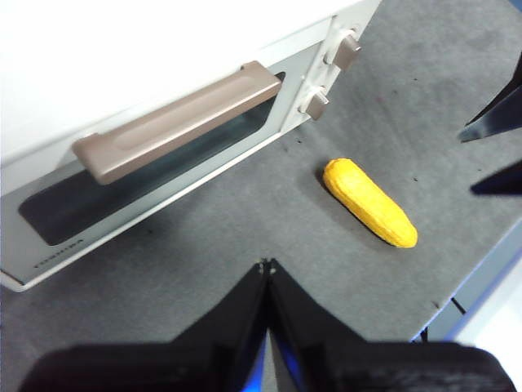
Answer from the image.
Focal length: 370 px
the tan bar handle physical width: 1.0in
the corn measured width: 1.8in
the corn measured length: 5.4in
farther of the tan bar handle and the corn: the corn
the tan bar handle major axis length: 5.3in
